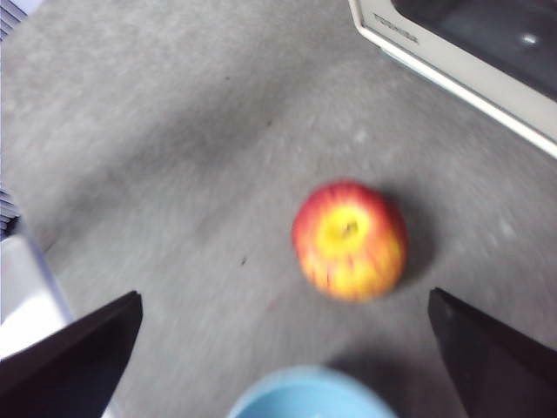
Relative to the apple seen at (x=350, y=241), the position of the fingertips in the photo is lower.
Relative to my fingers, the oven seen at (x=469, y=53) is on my right.
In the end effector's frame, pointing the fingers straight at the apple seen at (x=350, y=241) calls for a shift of 3.7 cm to the right and 2.9 cm down.
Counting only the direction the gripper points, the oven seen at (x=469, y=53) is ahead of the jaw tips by 14.8 cm.
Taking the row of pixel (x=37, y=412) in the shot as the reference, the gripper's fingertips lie above it.
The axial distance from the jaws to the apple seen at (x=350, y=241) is 10.2 cm.
